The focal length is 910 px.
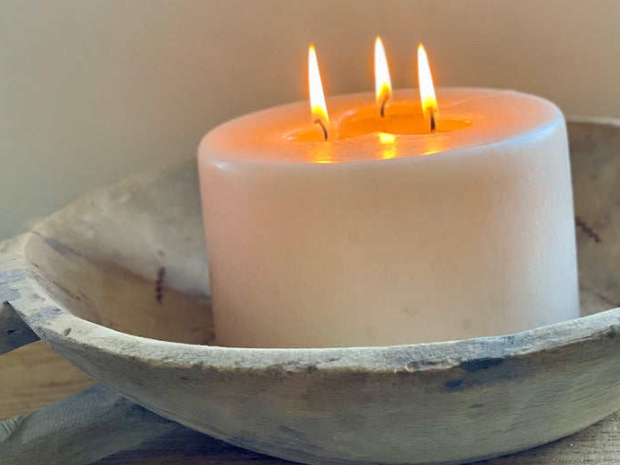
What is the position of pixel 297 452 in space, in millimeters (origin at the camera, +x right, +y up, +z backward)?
(-5, -85, -347)

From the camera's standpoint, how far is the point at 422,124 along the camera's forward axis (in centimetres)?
45

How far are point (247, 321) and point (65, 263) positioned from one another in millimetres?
103

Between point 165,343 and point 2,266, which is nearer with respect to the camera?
point 165,343

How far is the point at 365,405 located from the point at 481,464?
0.12 m

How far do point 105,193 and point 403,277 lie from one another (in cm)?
22

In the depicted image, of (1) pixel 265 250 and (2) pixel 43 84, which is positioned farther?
(2) pixel 43 84

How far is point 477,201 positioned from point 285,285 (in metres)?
0.09

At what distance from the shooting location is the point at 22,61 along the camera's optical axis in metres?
0.62

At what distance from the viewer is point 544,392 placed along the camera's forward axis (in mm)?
303

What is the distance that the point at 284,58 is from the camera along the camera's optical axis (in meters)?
0.61

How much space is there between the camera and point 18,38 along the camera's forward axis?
2.02 feet

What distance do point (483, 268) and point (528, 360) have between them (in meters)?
0.12

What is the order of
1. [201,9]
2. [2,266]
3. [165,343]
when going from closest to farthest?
1. [165,343]
2. [2,266]
3. [201,9]

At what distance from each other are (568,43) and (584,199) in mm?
110

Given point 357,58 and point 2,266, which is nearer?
point 2,266

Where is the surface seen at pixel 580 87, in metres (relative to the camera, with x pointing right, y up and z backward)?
(0.18, 0.10, -0.61)

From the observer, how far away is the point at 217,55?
613 millimetres

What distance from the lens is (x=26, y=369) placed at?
1.75 feet

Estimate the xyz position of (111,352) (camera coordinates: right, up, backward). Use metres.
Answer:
(-0.07, -0.04, -0.31)

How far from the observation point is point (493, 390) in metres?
0.29

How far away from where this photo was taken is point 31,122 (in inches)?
25.1

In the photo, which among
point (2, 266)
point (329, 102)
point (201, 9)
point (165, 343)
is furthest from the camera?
point (201, 9)
